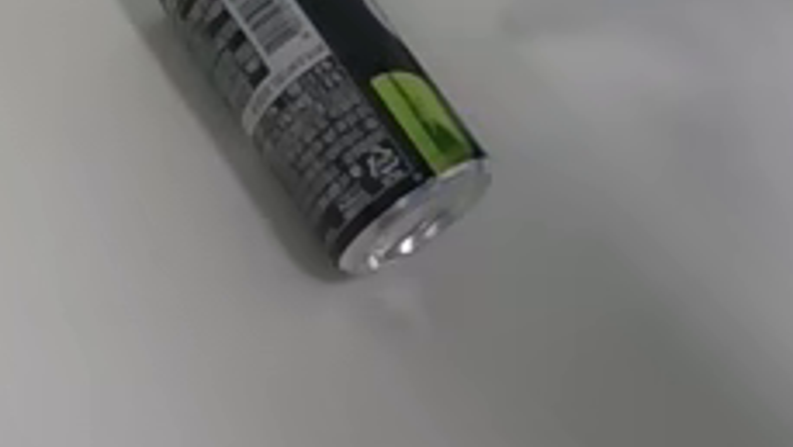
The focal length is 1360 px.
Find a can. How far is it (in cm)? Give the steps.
Location: (361, 143)
Endpoints: (243, 125), (386, 27)
Size in the image = √((386 - 243)² + (125 - 27)²) = 173 px
True size ≈ 4.8 cm
Distance from the camera = focal length × true size / size in the image = 1360 × 4.8 / 173 = 37.7 cm
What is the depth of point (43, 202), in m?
0.373
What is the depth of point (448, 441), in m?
0.389
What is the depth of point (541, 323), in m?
0.424
